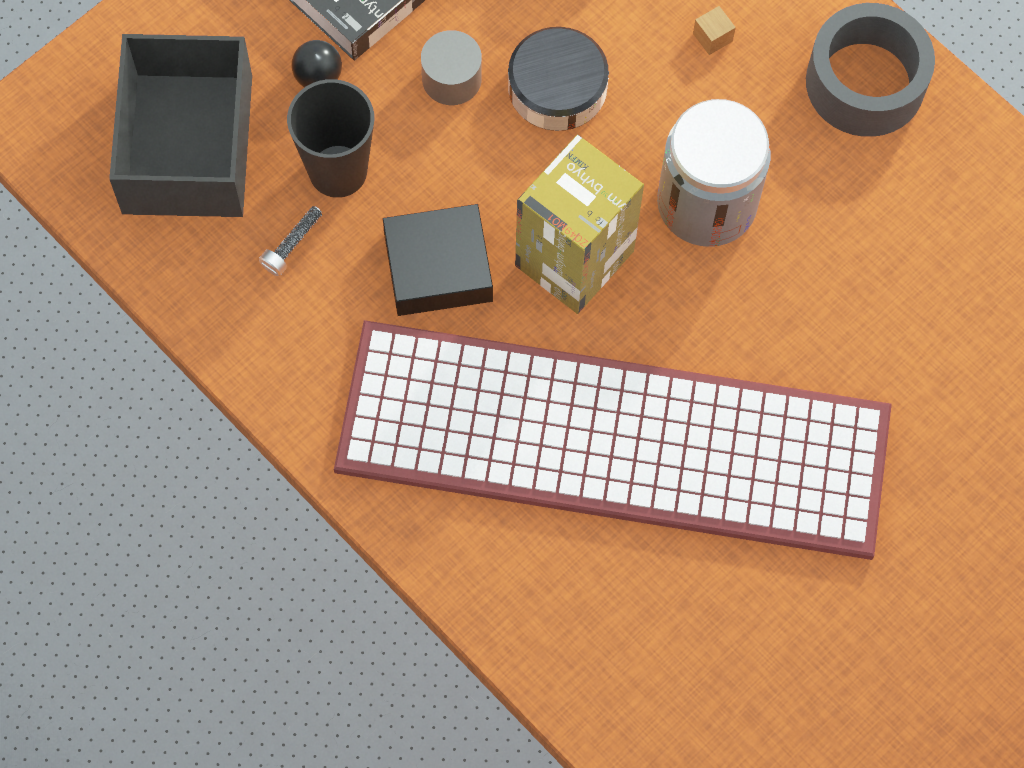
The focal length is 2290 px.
From where the picture was taken, the bin @ (181, 125) is about 6.4 feet away.
The z-distance from the camera to the spot at (457, 451) is 6.0 feet.
The distance from the camera to the spot at (734, 175) comes out to 5.9 feet.
